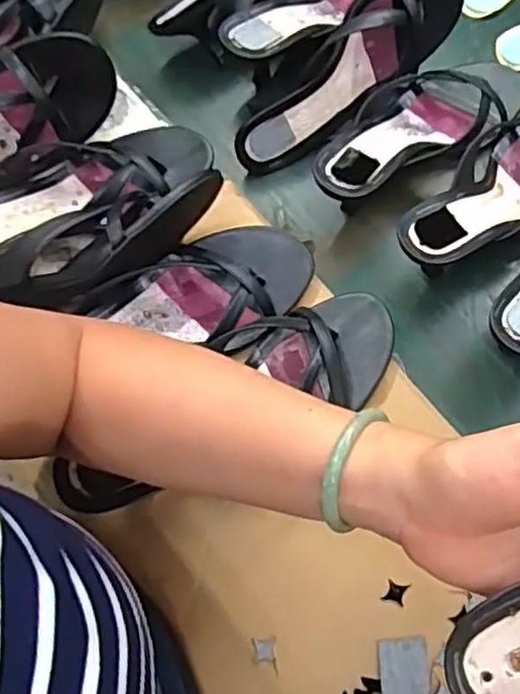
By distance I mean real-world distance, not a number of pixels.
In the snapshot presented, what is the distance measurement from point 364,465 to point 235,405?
0.246ft

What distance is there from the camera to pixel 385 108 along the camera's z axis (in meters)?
0.581

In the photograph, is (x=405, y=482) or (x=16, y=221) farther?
(x=16, y=221)

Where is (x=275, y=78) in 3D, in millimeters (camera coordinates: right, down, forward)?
(19, -248, 623)

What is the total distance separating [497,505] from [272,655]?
9.40 inches

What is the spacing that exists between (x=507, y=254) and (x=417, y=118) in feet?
0.501

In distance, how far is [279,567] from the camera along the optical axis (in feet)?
1.490

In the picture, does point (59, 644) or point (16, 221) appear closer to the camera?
point (59, 644)

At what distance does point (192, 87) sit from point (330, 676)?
1.672 ft

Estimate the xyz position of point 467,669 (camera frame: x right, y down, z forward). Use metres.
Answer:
(0.087, 0.133, 0.267)

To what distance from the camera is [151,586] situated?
467 mm

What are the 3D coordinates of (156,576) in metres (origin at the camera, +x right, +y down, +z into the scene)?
(-0.064, 0.152, 0.468)

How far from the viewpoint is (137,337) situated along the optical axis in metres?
0.380

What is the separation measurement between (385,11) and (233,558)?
434 mm

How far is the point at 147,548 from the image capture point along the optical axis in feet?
1.559

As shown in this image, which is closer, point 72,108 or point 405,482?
point 405,482

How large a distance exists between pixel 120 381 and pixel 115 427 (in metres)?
0.025

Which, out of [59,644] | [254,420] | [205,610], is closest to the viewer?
[59,644]

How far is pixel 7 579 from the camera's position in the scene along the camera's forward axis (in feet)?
0.796

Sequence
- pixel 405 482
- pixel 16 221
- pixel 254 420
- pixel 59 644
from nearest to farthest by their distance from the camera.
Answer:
pixel 59 644 < pixel 405 482 < pixel 254 420 < pixel 16 221

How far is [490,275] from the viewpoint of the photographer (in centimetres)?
54.3

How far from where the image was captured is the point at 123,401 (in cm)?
35.7

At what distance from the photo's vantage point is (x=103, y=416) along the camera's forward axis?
14.30 inches
